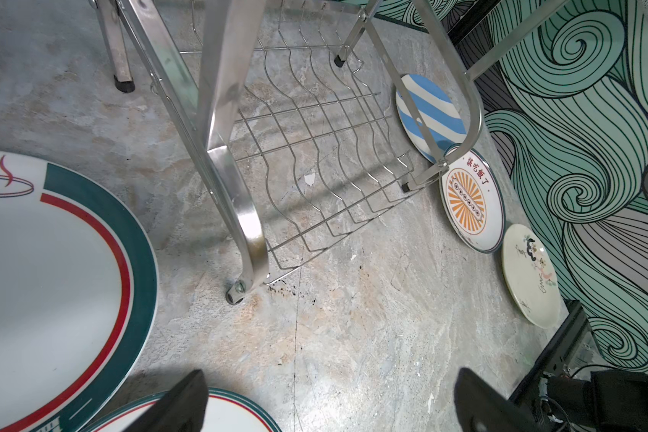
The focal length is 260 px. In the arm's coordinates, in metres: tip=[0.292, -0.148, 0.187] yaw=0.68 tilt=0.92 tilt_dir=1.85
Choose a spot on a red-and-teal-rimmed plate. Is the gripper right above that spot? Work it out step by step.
Red-and-teal-rimmed plate: at (65, 267)
Where the gripper would land: (241, 353)
Error right in the picture ≈ -0.139 m
Error up in the picture ≈ 0.061 m
Picture right, in the arm's axes = (cos(yaw), sin(yaw)) = (cos(0.68), sin(0.68)) = (0.778, 0.629)
Picture up, in the arm's axes = (-sin(yaw), cos(yaw)) = (-0.629, 0.778)
Move = error right * picture right + error up * picture up = -0.139 * (0.778, 0.629) + 0.061 * (-0.629, 0.778) = (-0.147, -0.040) m
Target = tip + move = (0.292, -0.148) + (-0.147, -0.040) = (0.145, -0.188) m
Distance to move = sqrt((-0.147)^2 + (-0.040)^2) = 0.152 m
Lined up (within 0.02 m)? 0.152 >= 0.02, so no
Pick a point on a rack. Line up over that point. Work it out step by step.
Rack: at (281, 118)
Where the gripper would land: (241, 353)
Error right in the picture ≈ 0.019 m
Error up in the picture ≈ 0.267 m
Picture right, in the arm's axes = (cos(yaw), sin(yaw)) = (cos(0.68), sin(0.68)) = (0.778, 0.629)
Picture up, in the arm's axes = (-sin(yaw), cos(yaw)) = (-0.629, 0.778)
Move = error right * picture right + error up * picture up = 0.019 * (0.778, 0.629) + 0.267 * (-0.629, 0.778) = (-0.153, 0.220) m
Target = tip + move = (0.292, -0.148) + (-0.153, 0.220) = (0.139, 0.072) m
Distance to move = sqrt((-0.153)^2 + 0.220^2) = 0.268 m
Lined up before moving (within 0.02 m)? 0.268 >= 0.02, so no
